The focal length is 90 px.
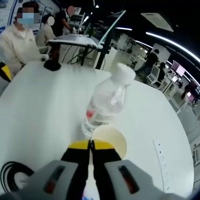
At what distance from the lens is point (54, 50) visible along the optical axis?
4.428 ft

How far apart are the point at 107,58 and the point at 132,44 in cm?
382.8

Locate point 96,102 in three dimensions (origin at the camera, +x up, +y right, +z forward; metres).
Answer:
(-0.004, -0.005, 0.141)

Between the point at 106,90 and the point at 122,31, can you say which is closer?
the point at 106,90

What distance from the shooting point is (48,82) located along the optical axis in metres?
0.288

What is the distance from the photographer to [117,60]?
393.3 centimetres

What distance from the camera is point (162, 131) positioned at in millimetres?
335

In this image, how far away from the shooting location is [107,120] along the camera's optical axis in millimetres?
153

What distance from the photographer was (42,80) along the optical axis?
282 mm

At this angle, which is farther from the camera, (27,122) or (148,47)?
(148,47)

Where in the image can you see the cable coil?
(16, 175)

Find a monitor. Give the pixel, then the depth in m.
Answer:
(112, 28), 0.316 m

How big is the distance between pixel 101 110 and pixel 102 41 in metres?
0.365

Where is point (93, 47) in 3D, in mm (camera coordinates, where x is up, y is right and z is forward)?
(251, -23, 365)

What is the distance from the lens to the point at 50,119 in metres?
0.198

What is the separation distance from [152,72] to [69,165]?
3.025 m

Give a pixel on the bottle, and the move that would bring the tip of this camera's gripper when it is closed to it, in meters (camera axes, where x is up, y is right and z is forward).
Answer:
(104, 105), offset (0.049, 0.009, 0.008)

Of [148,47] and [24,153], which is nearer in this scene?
[24,153]

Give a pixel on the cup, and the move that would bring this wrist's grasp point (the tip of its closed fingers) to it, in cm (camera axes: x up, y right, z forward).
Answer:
[113, 141], offset (-1.5, 2.9, 1.4)

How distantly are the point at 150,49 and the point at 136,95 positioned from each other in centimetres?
506.1

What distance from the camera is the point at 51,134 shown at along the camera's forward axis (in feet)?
0.563
